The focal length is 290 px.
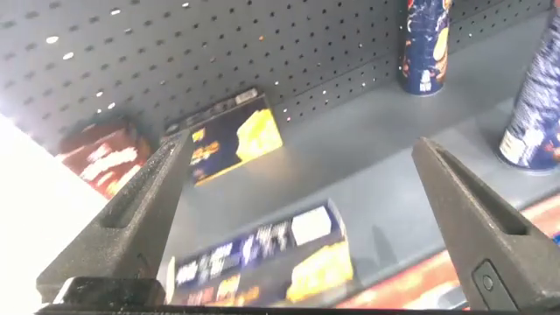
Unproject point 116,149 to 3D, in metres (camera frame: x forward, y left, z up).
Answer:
(0.351, 0.203, 0.017)

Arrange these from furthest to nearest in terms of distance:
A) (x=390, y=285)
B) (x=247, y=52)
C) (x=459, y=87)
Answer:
(x=459, y=87) → (x=247, y=52) → (x=390, y=285)

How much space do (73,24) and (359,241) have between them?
1.278 ft

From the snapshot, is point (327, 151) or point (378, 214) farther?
point (327, 151)

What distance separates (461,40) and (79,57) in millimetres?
615

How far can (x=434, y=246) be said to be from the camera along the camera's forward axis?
0.311m

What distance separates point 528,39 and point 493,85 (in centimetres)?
16.5

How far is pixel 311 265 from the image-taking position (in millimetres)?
248

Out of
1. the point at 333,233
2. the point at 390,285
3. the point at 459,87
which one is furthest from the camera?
the point at 459,87

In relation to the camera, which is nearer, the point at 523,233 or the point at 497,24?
the point at 523,233

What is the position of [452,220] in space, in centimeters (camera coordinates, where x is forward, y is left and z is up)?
(9.1, -5.4, -1.8)

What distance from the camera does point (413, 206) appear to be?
1.143 feet

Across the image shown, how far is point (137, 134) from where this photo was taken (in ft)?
1.219

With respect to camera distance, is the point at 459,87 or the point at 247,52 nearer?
the point at 247,52

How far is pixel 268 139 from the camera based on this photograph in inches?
17.89

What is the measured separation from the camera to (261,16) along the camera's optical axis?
0.369m

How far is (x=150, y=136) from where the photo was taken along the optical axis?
0.408 metres

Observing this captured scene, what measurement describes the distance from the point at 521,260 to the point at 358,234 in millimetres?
283

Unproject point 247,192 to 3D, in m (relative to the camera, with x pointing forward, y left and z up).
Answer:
(0.424, 0.051, -0.043)

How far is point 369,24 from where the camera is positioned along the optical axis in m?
0.439

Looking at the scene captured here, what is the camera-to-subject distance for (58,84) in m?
0.326

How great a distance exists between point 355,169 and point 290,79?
16.9cm

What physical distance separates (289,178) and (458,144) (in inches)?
9.42
